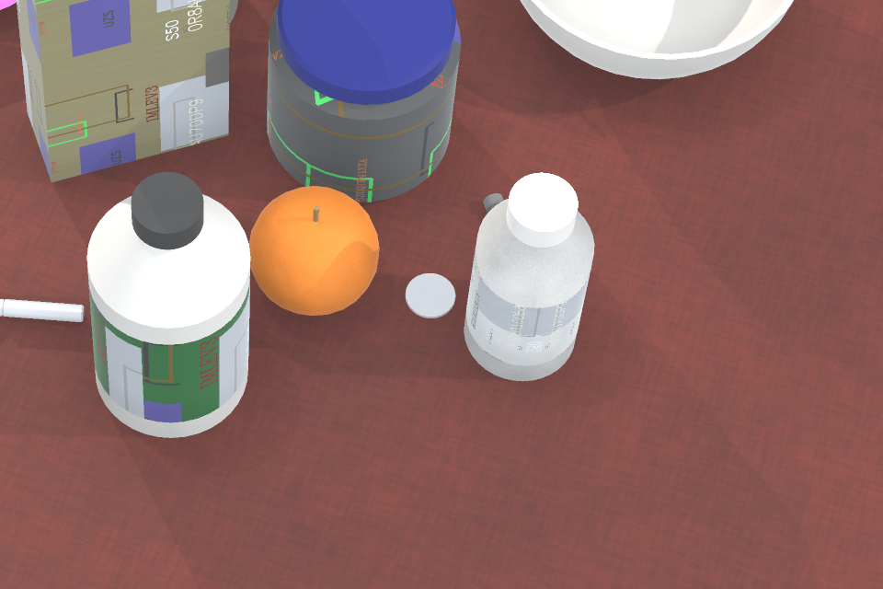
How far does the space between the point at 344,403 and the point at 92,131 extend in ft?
0.57

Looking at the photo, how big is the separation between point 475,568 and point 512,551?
0.02m

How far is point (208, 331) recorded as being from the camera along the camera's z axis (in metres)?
1.26

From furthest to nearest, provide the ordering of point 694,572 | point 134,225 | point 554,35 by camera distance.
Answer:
point 554,35 → point 694,572 → point 134,225

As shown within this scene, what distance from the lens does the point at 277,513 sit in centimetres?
132.0

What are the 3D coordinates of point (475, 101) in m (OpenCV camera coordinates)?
(0.016, -0.093, 1.437)

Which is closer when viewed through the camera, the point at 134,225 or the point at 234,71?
the point at 134,225

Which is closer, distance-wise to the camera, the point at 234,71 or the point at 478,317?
the point at 478,317

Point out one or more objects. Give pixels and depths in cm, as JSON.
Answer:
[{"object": "bottle", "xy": [529, 280], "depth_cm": 129.0}, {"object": "coin", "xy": [430, 295], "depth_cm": 137.9}]

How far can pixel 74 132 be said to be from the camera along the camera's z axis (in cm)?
136.8

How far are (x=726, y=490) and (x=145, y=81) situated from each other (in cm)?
32.2

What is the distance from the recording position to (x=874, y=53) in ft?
4.81

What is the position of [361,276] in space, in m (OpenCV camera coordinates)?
(-0.036, -0.008, 1.341)

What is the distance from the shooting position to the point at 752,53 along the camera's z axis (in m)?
1.46

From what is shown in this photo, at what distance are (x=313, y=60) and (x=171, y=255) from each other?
0.453 ft

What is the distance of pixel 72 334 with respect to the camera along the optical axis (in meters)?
1.36

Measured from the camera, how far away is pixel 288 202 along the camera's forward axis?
52.82 inches

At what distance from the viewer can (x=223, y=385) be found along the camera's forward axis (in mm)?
1313
